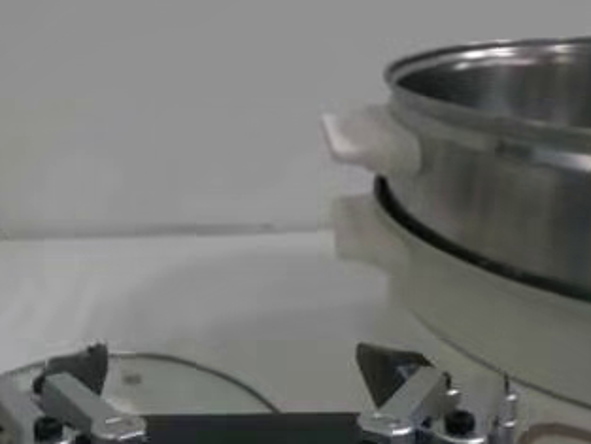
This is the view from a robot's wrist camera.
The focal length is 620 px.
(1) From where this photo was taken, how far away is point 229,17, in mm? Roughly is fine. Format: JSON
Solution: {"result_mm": 615}
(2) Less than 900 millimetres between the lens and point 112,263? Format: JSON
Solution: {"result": true}
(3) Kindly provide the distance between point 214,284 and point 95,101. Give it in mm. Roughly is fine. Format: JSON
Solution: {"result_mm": 233}
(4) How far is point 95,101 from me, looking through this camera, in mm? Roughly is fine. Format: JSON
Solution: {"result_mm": 632}
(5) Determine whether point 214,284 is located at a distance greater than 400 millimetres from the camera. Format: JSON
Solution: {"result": true}
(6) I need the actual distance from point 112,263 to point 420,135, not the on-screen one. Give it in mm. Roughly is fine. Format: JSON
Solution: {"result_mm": 399}
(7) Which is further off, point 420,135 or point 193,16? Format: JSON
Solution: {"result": "point 193,16"}
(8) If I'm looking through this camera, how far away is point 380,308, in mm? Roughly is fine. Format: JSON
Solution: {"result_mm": 559}
